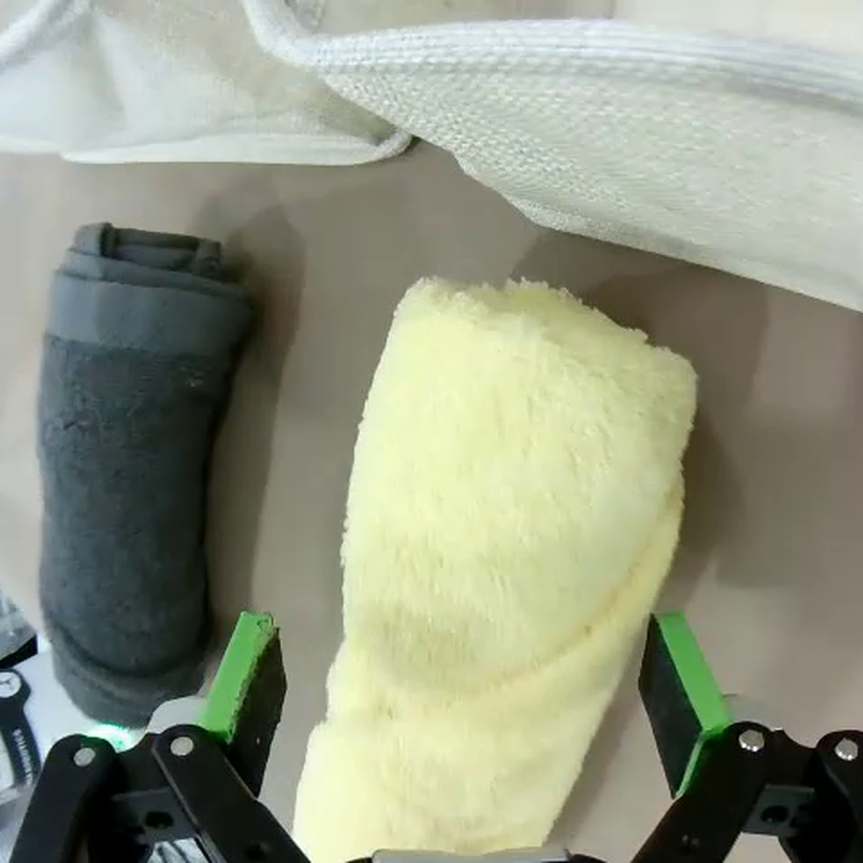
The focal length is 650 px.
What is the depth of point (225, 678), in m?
0.113
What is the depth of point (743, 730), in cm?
9.7
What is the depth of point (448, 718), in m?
0.139
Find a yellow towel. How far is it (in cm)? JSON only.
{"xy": [516, 486], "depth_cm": 12.8}
